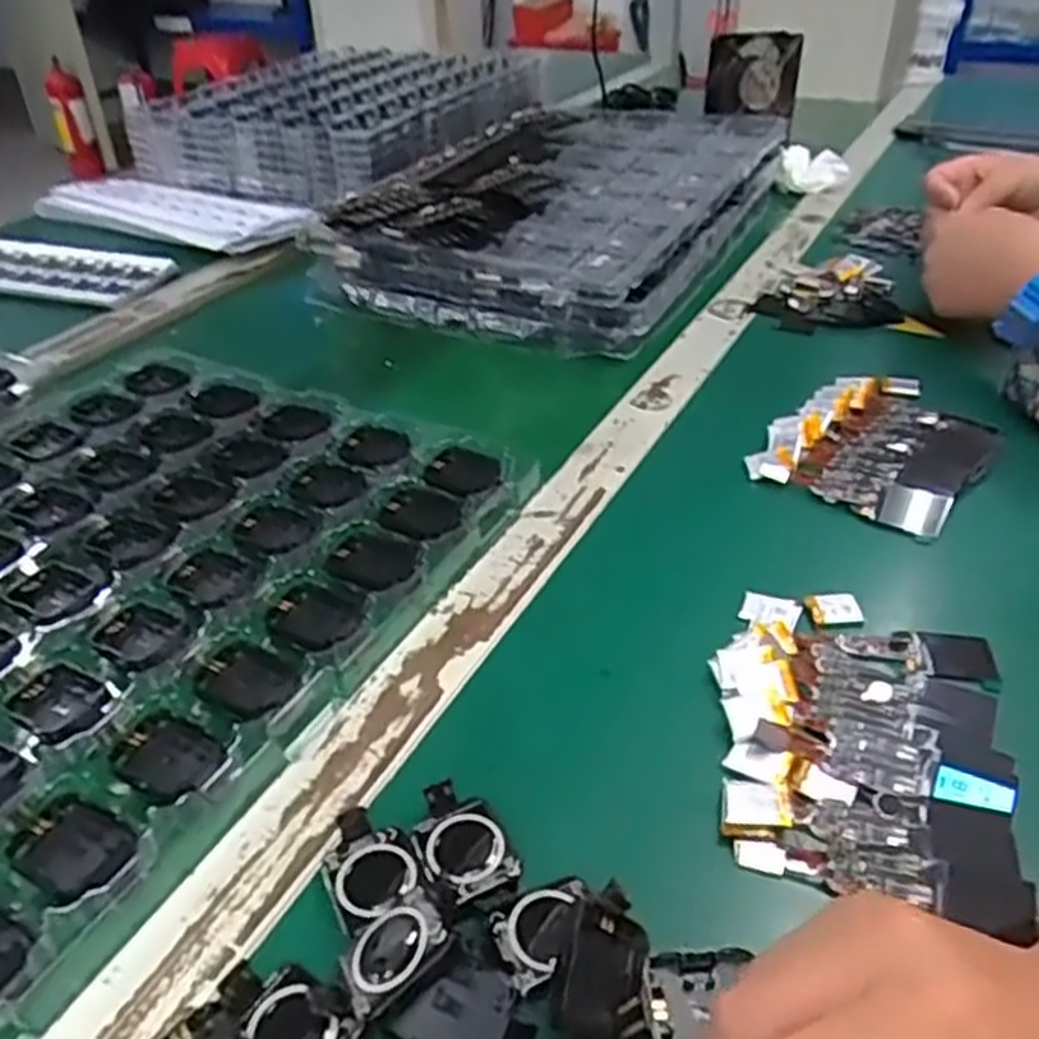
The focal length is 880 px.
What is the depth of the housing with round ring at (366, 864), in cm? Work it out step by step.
Edge pixels: (338, 816), (401, 900)
Actual size ≈ 3.8 cm
Size in the image = √((401 - 338)² + (900 - 816)²) = 105 px
Distance = focal length × actual size / size in the image = 880 × 3.8 / 105 = 31.8 cm
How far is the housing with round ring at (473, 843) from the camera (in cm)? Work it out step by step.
Edge pixels: (431, 785), (488, 895)
Actual size ≈ 4.7 cm
Size in the image = √((488 - 431)² + (895 - 785)²) = 124 px
Distance = focal length × actual size / size in the image = 880 × 4.7 / 124 = 33.4 cm
